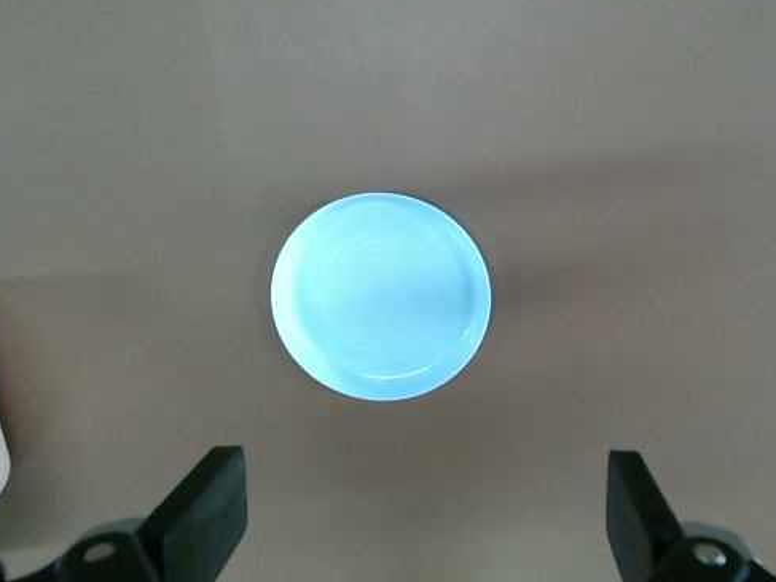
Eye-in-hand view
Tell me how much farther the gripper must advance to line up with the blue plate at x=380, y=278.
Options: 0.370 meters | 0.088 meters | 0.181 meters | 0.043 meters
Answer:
0.370 meters
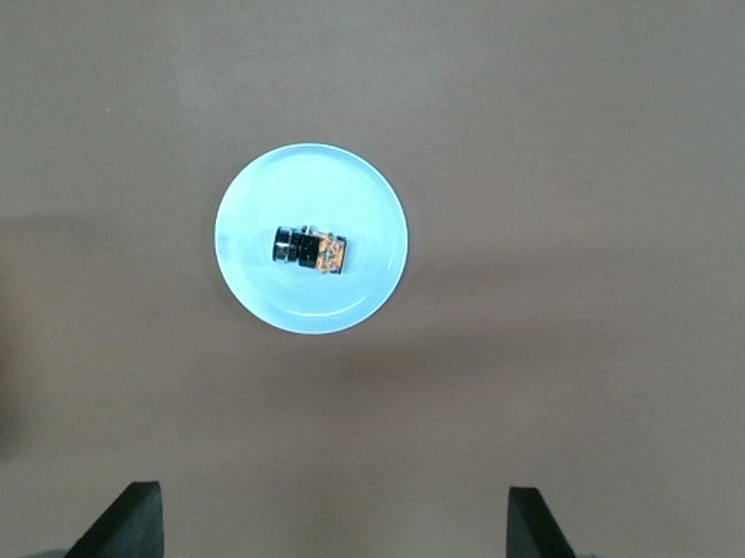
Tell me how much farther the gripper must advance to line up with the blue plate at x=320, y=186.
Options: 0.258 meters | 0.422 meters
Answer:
0.422 meters
